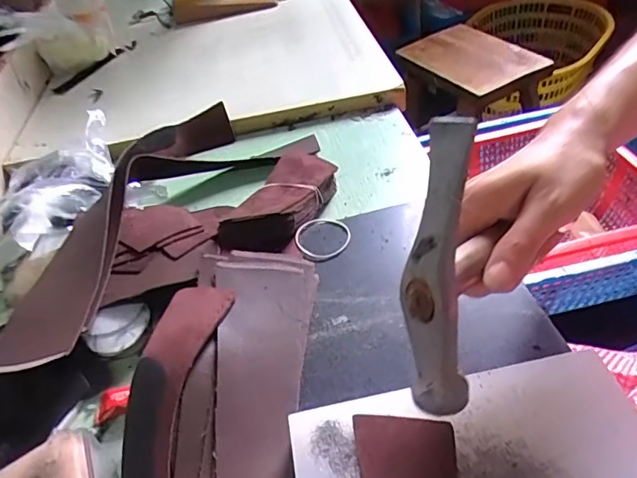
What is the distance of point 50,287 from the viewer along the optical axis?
0.439 m

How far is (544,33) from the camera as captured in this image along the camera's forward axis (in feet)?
6.625

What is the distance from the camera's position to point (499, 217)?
10.77 inches

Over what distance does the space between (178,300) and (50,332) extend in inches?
4.19

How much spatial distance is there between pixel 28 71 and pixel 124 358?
0.526 m

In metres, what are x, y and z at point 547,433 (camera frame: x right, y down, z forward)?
(0.129, 0.110, 0.274)

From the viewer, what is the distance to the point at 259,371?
351 millimetres

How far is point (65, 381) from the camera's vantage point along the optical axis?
0.394m

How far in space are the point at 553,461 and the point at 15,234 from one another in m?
0.482

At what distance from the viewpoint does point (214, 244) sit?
456mm

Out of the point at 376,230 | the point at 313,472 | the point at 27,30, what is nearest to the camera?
the point at 313,472

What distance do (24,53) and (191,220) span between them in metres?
0.447

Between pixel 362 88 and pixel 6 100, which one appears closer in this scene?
pixel 6 100

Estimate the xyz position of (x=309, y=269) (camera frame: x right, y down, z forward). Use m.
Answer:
(-0.008, 0.026, 0.421)

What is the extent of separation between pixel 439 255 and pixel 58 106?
2.296 ft

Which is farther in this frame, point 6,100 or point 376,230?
point 6,100

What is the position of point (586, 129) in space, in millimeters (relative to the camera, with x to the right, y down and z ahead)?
(158, -65, 286)

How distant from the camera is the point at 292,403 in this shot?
0.336 meters

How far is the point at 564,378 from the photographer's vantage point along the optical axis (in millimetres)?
295

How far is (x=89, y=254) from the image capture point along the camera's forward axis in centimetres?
45.8

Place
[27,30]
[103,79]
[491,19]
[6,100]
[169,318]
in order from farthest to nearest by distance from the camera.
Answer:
[491,19], [103,79], [27,30], [6,100], [169,318]

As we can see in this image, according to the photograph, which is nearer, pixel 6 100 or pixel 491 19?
pixel 6 100

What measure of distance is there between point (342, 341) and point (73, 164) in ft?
1.239
